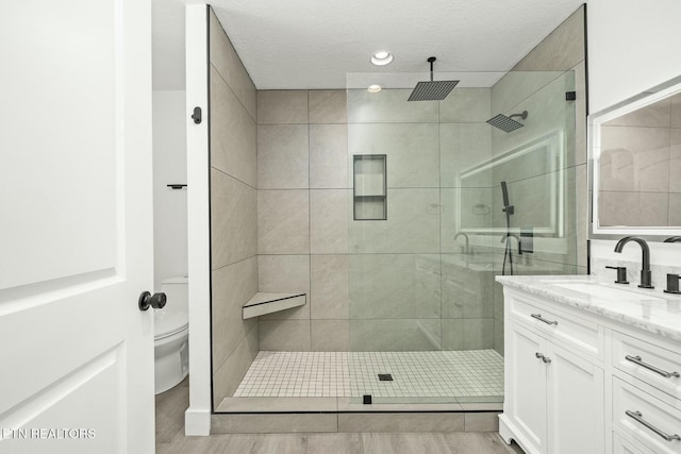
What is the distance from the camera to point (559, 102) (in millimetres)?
2008

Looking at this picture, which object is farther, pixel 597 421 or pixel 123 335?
pixel 597 421

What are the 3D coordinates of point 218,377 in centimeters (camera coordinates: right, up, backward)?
(-73, -91, -198)

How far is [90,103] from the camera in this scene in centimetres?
80

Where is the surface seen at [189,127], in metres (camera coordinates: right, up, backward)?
(-0.86, 0.57, -1.88)

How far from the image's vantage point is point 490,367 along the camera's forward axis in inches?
80.4

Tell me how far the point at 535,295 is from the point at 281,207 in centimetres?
215

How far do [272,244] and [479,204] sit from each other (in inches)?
71.4

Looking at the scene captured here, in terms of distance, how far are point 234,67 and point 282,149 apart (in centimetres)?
84

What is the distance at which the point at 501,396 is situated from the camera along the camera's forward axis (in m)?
1.97

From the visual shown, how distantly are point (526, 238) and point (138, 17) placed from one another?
7.16 ft

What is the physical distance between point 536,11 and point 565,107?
1.93ft

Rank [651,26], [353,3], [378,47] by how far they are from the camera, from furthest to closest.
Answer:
[378,47] → [353,3] → [651,26]

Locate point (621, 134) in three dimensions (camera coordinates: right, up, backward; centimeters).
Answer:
(142, 47, -166)

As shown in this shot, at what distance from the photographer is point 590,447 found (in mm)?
1224

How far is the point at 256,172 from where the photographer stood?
304 centimetres

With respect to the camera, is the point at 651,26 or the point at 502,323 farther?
the point at 502,323

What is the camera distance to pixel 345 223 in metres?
3.07

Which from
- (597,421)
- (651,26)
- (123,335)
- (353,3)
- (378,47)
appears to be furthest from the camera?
(378,47)

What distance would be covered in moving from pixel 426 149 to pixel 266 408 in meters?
1.83

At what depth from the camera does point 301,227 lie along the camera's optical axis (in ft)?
10.0

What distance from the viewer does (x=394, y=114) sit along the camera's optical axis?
2.00 metres
